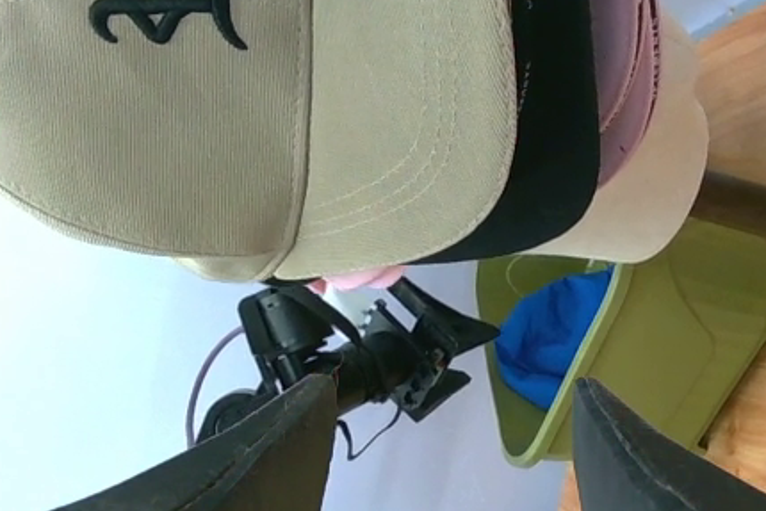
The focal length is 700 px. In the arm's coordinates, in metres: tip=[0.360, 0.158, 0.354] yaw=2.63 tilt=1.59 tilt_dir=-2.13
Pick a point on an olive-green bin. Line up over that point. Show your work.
Olive-green bin: at (686, 317)
Going straight down, the gripper lands: right of the image
Gap right in the image ≈ -0.191 m
Gap up in the image ≈ 0.260 m
Image right, in the arm's axes = (cos(yaw), sin(yaw)) = (cos(2.63), sin(2.63)) = (-0.872, 0.490)
Image up, in the arm's axes = (-sin(yaw), cos(yaw)) = (-0.490, -0.872)
Move = gap right × image right + gap up × image up = -0.191 × (-0.872, 0.490) + 0.260 × (-0.490, -0.872) = (0.039, -0.320) m
New position = tip + move = (0.360, 0.158) + (0.039, -0.320) = (0.399, -0.162) m
Distance to move = √(0.039² + (-0.320)²) = 0.322 m
Already lined up (within 0.02 m)? 0.322 ≥ 0.02, so no
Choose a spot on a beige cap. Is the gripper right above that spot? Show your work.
Beige cap: at (246, 81)
Going straight down, the gripper lands: right of the image
Gap right in the image ≈ -0.010 m
Gap up in the image ≈ 0.107 m
Image right, in the arm's axes = (cos(yaw), sin(yaw)) = (cos(2.63), sin(2.63)) = (-0.872, 0.490)
Image up, in the arm's axes = (-sin(yaw), cos(yaw)) = (-0.490, -0.872)
Move = gap right × image right + gap up × image up = -0.010 × (-0.872, 0.490) + 0.107 × (-0.490, -0.872) = (-0.044, -0.098) m
New position = tip + move = (0.360, 0.158) + (-0.044, -0.098) = (0.316, 0.060) m
Distance to move = √((-0.044)² + (-0.098)²) = 0.107 m
Lined up (within 0.02 m)? 0.107 ≥ 0.02, so no
